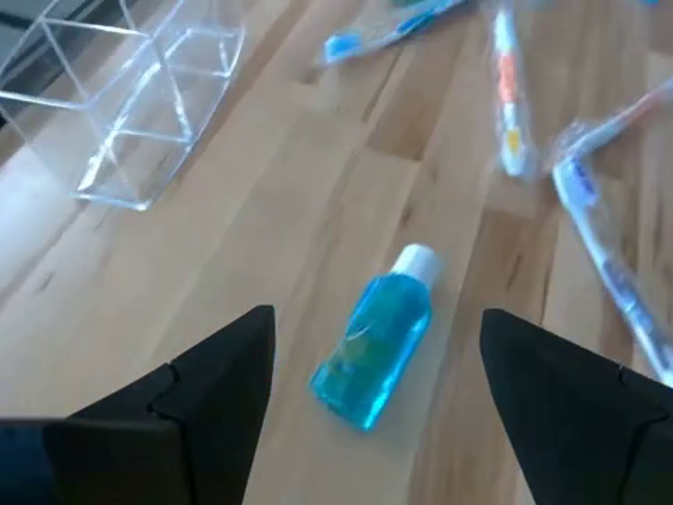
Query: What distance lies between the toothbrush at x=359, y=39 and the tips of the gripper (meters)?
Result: 0.299
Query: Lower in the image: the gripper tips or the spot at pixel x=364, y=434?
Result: the spot at pixel x=364, y=434
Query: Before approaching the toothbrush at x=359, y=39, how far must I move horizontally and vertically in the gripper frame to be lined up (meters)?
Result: 0.006 to the right and 0.093 up
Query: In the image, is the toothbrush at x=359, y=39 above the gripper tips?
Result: yes
